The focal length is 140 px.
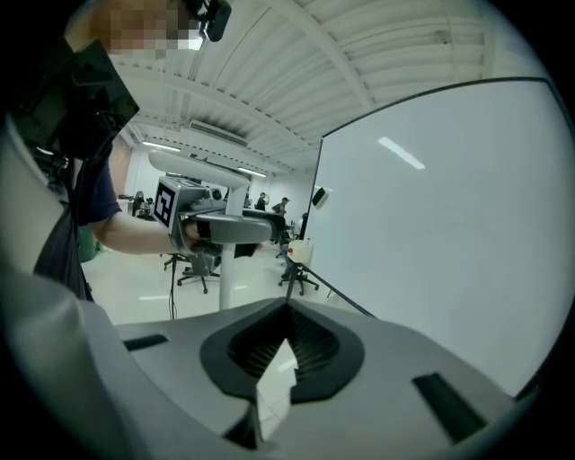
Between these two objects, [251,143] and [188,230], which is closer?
[188,230]

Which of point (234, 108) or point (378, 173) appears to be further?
point (234, 108)

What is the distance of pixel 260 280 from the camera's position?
212.3cm

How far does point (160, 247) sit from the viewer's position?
191 mm

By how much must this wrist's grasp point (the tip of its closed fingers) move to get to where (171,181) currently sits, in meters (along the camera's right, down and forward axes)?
(-0.151, -0.119, 0.042)

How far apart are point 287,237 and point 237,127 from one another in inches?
113.25

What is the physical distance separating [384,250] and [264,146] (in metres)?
4.057

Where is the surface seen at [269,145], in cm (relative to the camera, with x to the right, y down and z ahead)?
(-46.7, -231.6, 340.4)

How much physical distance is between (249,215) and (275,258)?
10.413 ft

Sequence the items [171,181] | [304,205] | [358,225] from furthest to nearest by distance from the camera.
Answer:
[304,205] → [358,225] → [171,181]

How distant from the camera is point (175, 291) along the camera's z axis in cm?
131.1

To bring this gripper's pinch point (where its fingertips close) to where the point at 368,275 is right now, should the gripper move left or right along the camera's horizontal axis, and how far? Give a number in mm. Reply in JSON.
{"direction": "right", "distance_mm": 324}

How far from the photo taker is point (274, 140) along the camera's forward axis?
3.094m

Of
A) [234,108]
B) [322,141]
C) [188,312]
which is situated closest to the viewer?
[322,141]

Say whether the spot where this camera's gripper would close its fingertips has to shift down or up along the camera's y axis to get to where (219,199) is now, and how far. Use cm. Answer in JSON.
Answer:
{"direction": "up", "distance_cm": 10.2}

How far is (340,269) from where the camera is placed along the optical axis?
22.96 inches

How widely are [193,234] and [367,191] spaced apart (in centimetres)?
60.2

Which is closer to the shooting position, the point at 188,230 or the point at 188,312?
the point at 188,230

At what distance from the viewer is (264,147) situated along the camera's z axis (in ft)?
11.768

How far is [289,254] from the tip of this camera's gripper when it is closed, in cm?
71.6

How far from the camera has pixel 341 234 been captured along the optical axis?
61.2cm

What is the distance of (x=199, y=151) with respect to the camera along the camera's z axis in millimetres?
3956

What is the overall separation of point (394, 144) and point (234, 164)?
5.548 metres

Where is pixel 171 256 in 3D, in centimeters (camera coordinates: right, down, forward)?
(-207.6, 50.5, 200.3)

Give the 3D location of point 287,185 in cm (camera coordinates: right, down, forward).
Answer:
(4.2, -167.3, 512.5)

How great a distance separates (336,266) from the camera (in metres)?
0.610

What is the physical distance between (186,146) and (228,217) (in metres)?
5.694
